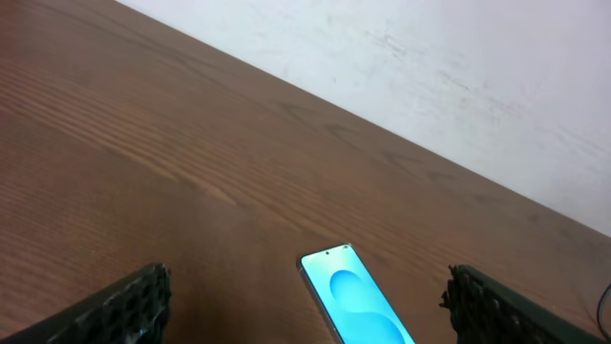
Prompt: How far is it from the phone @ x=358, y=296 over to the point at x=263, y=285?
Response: Somewhere around 8.8 cm.

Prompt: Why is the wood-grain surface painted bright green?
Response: It isn't green; the wood-grain surface is dark brown.

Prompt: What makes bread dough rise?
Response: Gas produced by yeast

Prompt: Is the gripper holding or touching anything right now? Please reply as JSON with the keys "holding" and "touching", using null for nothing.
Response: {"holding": null, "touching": null}

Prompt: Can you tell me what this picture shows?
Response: A phone with a lit blue screen lies on a dark brown wood-grain surface beside a pale wall, with two black gripper fingers at the lower edges of the view.

